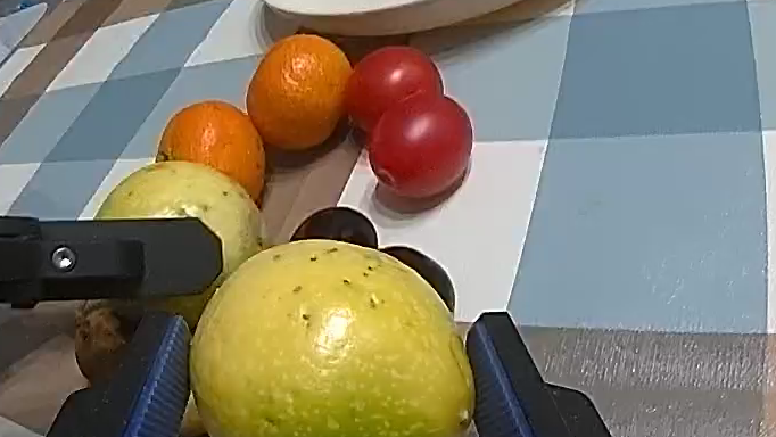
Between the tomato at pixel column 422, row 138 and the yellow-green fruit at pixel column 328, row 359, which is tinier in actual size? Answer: the tomato
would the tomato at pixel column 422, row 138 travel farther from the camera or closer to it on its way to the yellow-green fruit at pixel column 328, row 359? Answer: closer
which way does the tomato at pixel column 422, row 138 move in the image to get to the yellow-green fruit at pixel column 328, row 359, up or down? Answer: down
